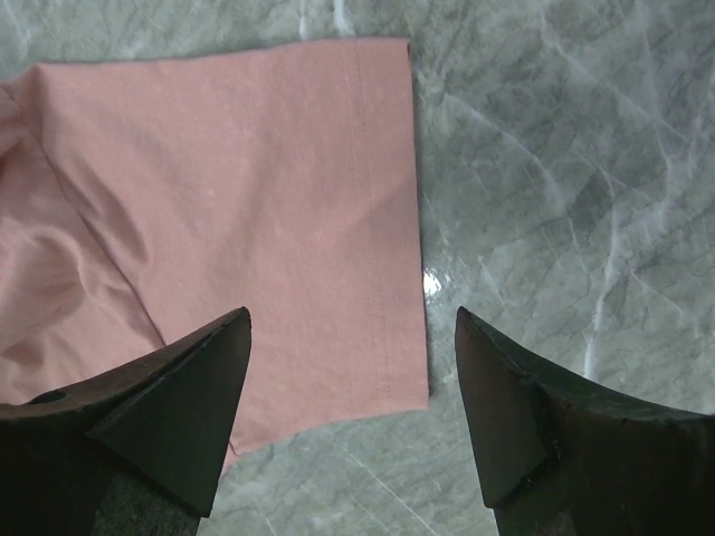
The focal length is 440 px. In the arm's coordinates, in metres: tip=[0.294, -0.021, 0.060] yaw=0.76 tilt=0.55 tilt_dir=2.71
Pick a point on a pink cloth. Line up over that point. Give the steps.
Pink cloth: pixel (177, 192)
Going straight down, the gripper lands at: (380, 266)
Offset right in the picture ~ -0.096 m
Offset up in the picture ~ 0.030 m
Picture right, in the arm's axes = (cos(yaw), sin(yaw)) = (cos(0.76), sin(0.76)) = (0.725, 0.689)
Picture up, in the arm's axes = (-sin(yaw), cos(yaw)) = (-0.689, 0.725)
Move = offset right * picture right + offset up * picture up = -0.096 * (0.725, 0.689) + 0.030 * (-0.689, 0.725) = (-0.090, -0.044) m
Target = tip + move = (0.294, -0.021) + (-0.090, -0.044) = (0.204, -0.065) m
Length of the move = sqrt((-0.090)**2 + (-0.044)**2) = 0.100 m
Already lined up (within 0.02 m)? 0.100 >= 0.02, so no
